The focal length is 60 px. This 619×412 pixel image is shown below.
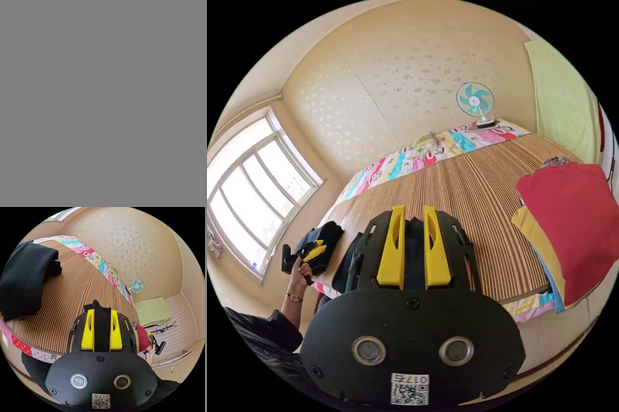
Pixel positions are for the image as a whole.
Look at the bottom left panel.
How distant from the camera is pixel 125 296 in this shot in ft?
4.598

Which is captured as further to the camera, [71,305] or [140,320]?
[140,320]

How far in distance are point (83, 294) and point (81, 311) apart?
0.146 m

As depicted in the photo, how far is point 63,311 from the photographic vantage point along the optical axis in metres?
0.276

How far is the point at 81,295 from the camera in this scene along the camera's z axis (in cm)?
41.4

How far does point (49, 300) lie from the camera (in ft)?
0.778

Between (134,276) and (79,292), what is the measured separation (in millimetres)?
2011

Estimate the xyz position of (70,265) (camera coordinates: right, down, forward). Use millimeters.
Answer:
(-313, -429, 410)

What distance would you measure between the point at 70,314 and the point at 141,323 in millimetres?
2774

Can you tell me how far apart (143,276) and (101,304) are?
2051 mm

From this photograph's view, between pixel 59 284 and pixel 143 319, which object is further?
pixel 143 319

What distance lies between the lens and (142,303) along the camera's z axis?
2539 mm

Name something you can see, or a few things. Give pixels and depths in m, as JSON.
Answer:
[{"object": "ribbed bamboo mat", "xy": [72, 299], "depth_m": 0.348}]

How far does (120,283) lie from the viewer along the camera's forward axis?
153.1 centimetres

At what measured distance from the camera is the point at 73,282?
39.4cm

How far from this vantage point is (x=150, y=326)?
2.341 meters

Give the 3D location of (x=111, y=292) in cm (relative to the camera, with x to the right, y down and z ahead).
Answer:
(10.9, -26.8, 83.6)

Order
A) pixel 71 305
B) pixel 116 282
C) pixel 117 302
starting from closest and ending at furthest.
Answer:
pixel 71 305
pixel 117 302
pixel 116 282
